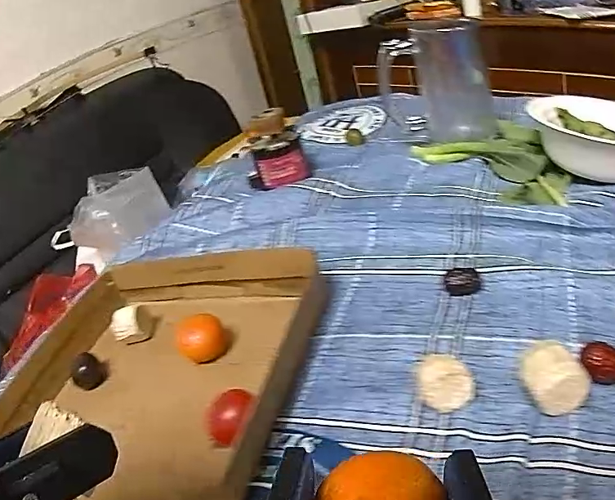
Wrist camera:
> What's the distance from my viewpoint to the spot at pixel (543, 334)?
Roughly 0.273 metres from the viewpoint.
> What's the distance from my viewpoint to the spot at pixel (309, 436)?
Roughly 0.259 metres from the viewpoint.
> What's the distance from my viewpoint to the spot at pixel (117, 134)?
Roughly 1.235 metres from the viewpoint.
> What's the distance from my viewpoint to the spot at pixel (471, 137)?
Roughly 0.519 metres from the viewpoint.
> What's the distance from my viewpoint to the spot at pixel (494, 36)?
Roughly 0.952 metres from the viewpoint.
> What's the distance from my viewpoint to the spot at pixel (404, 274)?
Roughly 0.364 metres from the viewpoint.
